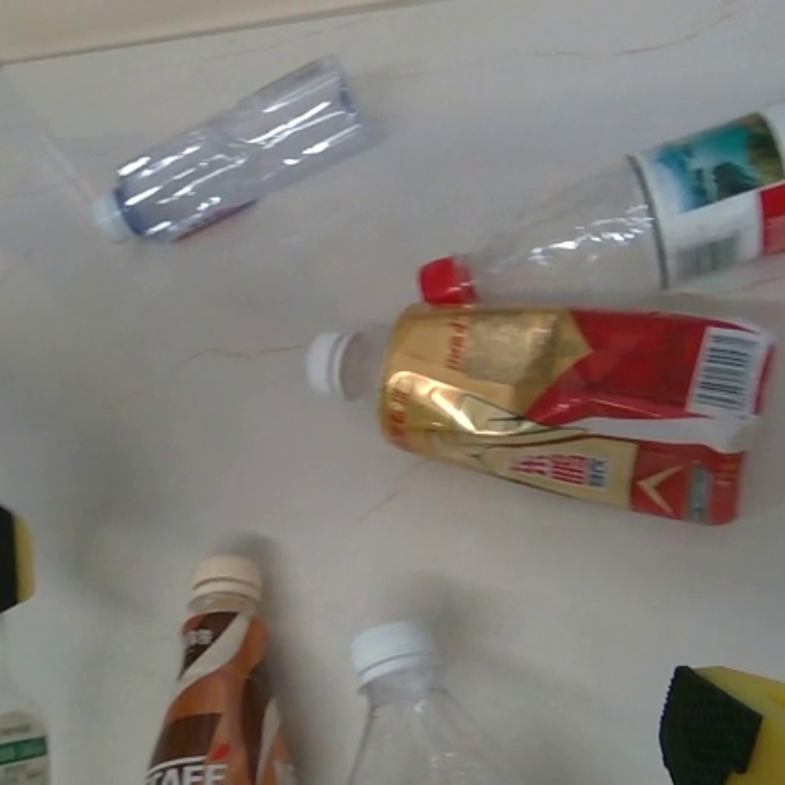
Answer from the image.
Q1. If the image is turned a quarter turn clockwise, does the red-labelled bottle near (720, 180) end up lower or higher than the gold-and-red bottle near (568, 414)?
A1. Lower

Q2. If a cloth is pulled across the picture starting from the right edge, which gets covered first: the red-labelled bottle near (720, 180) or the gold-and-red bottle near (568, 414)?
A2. The red-labelled bottle

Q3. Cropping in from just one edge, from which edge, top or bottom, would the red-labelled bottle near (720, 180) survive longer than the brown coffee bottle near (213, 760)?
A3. Bottom

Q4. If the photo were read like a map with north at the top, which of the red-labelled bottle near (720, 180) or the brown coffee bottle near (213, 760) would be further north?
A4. The red-labelled bottle

